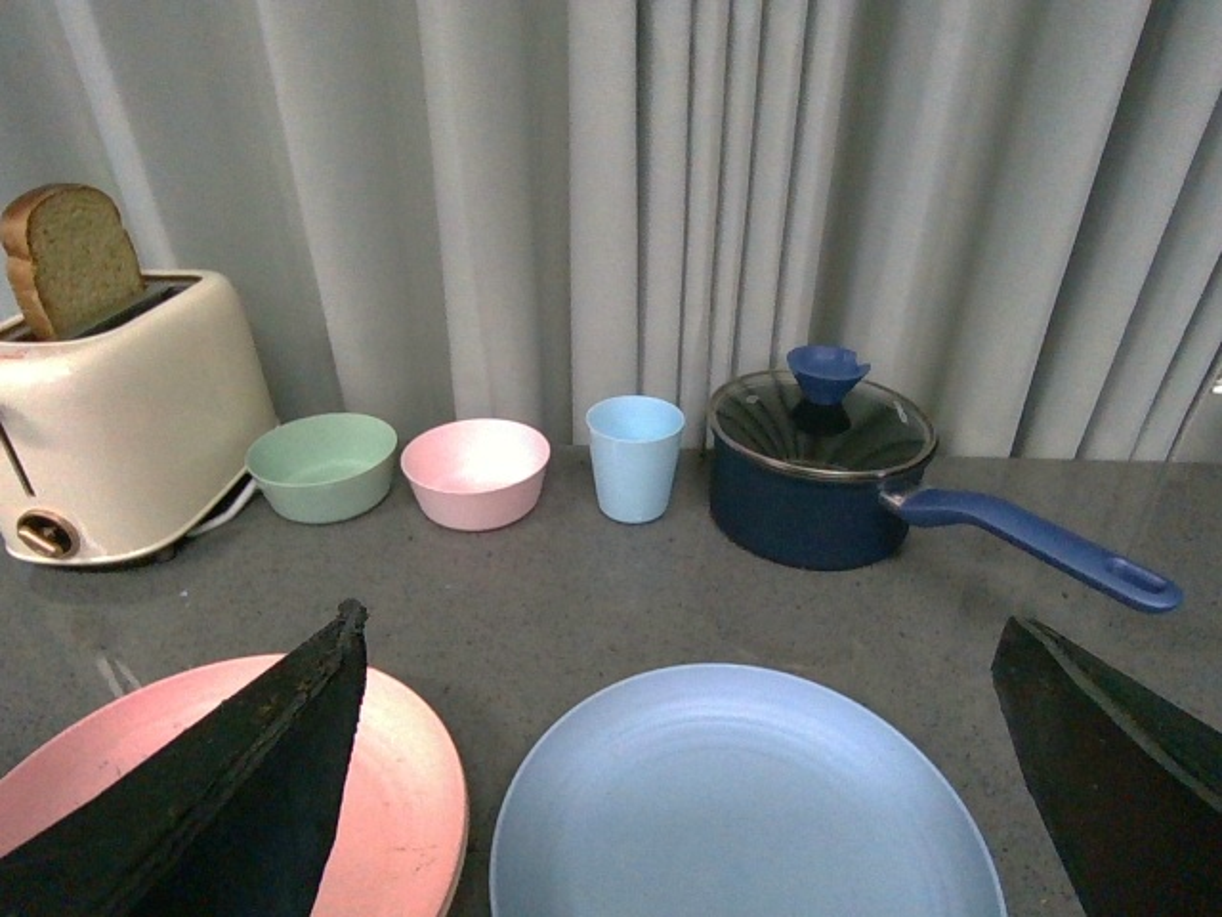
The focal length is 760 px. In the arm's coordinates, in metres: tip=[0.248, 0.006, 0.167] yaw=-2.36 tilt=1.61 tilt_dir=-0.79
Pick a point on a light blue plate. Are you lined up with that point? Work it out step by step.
Light blue plate: at (707, 791)
Going straight down, the gripper lands: below the image
Offset right in the image ≈ 0.034 m
Offset up in the image ≈ 0.190 m
Image right, in the arm's axes = (cos(yaw), sin(yaw)) = (cos(-2.36), sin(-2.36)) = (-0.710, -0.704)
Image up, in the arm's axes = (-sin(yaw), cos(yaw)) = (0.704, -0.710)
Move = offset right * image right + offset up * image up = 0.034 * (-0.710, -0.704) + 0.190 * (0.704, -0.710) = (0.110, -0.159) m
Target = tip + move = (0.248, 0.006) + (0.110, -0.159) = (0.358, -0.153) m
Length of the move = sqrt(0.110^2 + (-0.159)^2) = 0.193 m
Lined up (within 0.02 m)? 0.193 >= 0.02, so no
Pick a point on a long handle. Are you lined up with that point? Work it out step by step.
Long handle: at (1104, 572)
Going straight down, the gripper lands: below the image
Offset right in the image ≈ 0.255 m
Offset up in the image ≈ 0.261 m
Image right, in the arm's axes = (cos(yaw), sin(yaw)) = (cos(-2.36), sin(-2.36)) = (-0.710, -0.704)
Image up, in the arm's axes = (-sin(yaw), cos(yaw)) = (0.704, -0.710)
Move = offset right * image right + offset up * image up = 0.255 * (-0.710, -0.704) + 0.261 * (0.704, -0.710) = (0.003, -0.365) m
Target = tip + move = (0.248, 0.006) + (0.003, -0.365) = (0.251, -0.359) m
Length of the move = sqrt(0.003^2 + (-0.365)^2) = 0.365 m
Lined up (within 0.02 m)? 0.365 >= 0.02, so no
